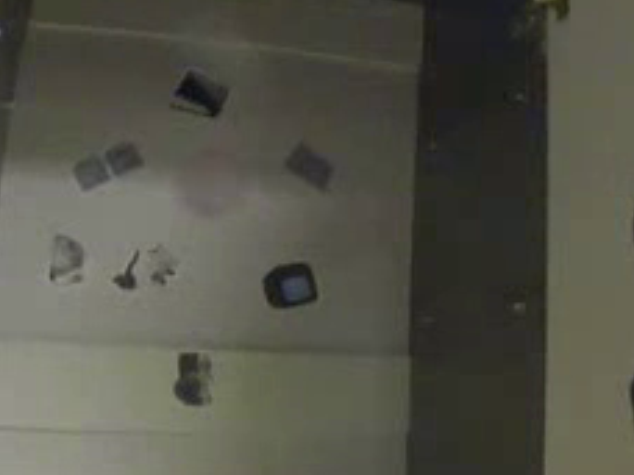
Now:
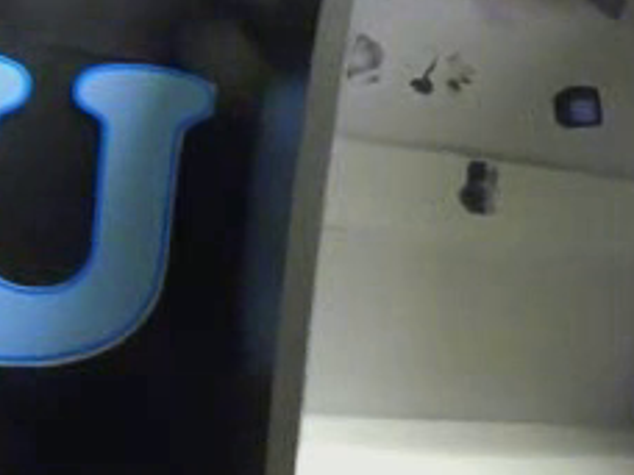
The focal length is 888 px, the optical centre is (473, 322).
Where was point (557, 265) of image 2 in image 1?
[285, 448]
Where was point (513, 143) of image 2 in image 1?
[223, 329]
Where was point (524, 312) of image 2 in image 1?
out of view
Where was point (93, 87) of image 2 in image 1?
out of view
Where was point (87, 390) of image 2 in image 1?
out of view
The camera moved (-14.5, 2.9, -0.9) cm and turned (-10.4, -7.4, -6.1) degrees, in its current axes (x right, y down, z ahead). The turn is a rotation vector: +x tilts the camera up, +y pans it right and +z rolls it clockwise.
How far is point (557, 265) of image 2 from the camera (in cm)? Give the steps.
Same point in image 1: (285, 448)
Lens distortion: too large to triangulate
Estimated depth: about 79.6 cm
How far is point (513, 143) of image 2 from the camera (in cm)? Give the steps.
Same point in image 1: (223, 329)
Lens distortion: too large to triangulate
Estimated depth: about 76.5 cm
